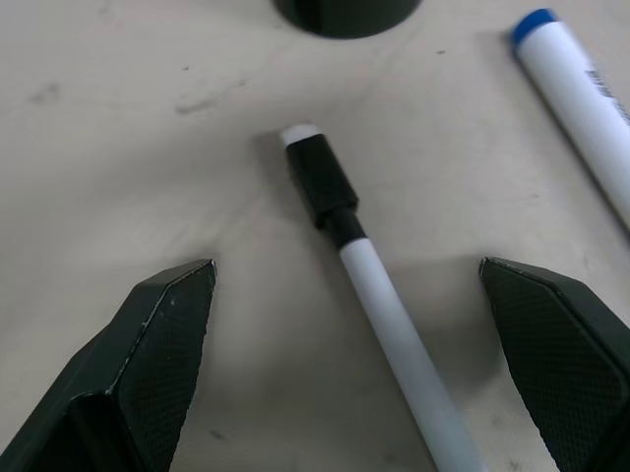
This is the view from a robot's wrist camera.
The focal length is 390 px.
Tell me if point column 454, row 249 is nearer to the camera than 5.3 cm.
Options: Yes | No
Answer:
No
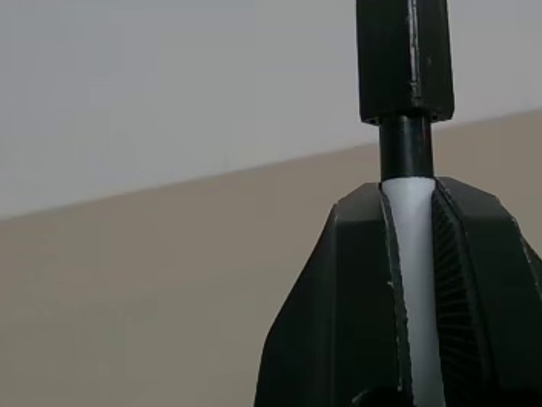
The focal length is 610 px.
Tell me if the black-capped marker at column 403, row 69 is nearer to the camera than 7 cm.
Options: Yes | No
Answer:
No
